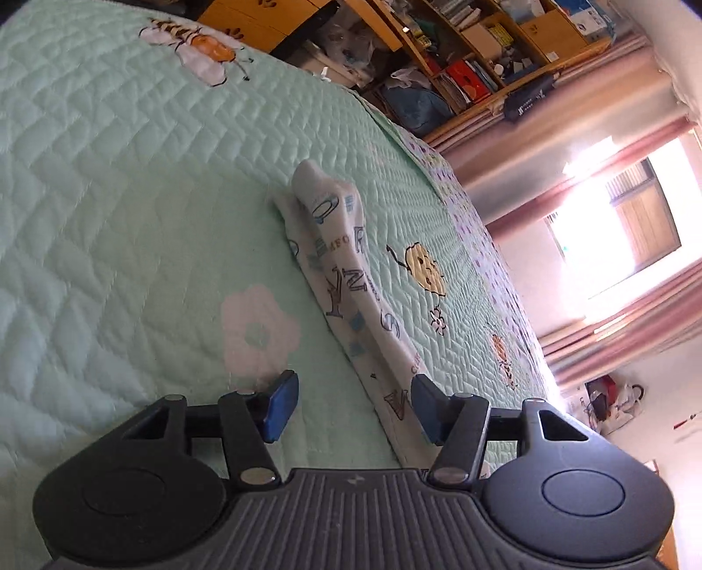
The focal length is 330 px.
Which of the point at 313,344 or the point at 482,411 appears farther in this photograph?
the point at 313,344

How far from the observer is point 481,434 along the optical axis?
7.6 cm

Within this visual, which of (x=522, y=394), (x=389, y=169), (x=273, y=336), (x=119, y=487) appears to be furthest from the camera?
(x=522, y=394)

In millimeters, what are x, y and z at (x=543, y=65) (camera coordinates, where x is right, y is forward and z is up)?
(1109, 1307, 1407)

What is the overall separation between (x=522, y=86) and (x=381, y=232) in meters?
1.91

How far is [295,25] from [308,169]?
1.12 meters

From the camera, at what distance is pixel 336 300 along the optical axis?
0.644ft

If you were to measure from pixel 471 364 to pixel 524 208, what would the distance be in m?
1.96

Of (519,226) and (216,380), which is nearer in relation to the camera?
(216,380)

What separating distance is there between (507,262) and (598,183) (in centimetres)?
91.6

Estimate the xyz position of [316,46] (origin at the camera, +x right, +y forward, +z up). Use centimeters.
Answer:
(-19.4, 128.0, 130.5)

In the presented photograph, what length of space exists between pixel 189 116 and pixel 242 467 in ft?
0.64

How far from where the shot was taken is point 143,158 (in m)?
0.12

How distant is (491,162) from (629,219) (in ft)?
5.65

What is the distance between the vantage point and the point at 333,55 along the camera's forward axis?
1380 millimetres

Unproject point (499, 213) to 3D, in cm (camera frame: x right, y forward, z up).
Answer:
(95.1, 197.1, 59.7)

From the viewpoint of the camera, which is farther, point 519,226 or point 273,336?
point 519,226

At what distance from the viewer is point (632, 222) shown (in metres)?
2.17

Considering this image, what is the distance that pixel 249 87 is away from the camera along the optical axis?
0.23 m

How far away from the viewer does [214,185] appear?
159 mm

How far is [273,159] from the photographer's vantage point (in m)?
0.22

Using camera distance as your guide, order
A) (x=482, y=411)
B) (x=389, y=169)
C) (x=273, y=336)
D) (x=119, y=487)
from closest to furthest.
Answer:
1. (x=119, y=487)
2. (x=482, y=411)
3. (x=273, y=336)
4. (x=389, y=169)

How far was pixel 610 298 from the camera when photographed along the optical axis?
77.74 inches
